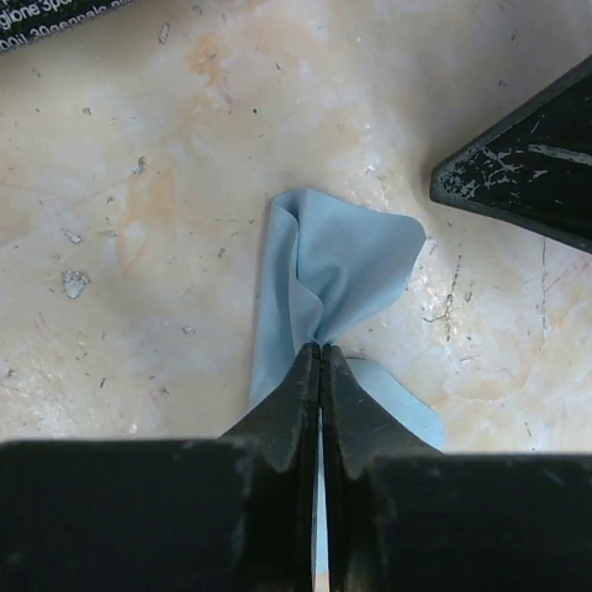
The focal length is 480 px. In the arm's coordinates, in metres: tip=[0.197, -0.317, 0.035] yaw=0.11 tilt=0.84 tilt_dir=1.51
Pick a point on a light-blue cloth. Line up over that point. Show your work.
Light-blue cloth: pixel (339, 258)
Where the gripper would land: (312, 348)
Gap right in the image ≈ 0.009 m
Gap up in the image ≈ 0.031 m
Image right, in the arm's axes = (cos(yaw), sin(yaw)) = (cos(0.11), sin(0.11)) = (0.994, 0.110)
Image up, in the arm's axes = (-sin(yaw), cos(yaw)) = (-0.110, 0.994)
Move = gap right × image right + gap up × image up = 0.009 × (0.994, 0.110) + 0.031 × (-0.110, 0.994) = (0.006, 0.032) m
Goal = tip + move = (0.197, -0.317) + (0.006, 0.032) = (0.203, -0.285) m
Length of the move = √(0.006² + 0.032²) = 0.033 m
Lined up before moving (within 0.02 m)? 0.033 ≥ 0.02, so no
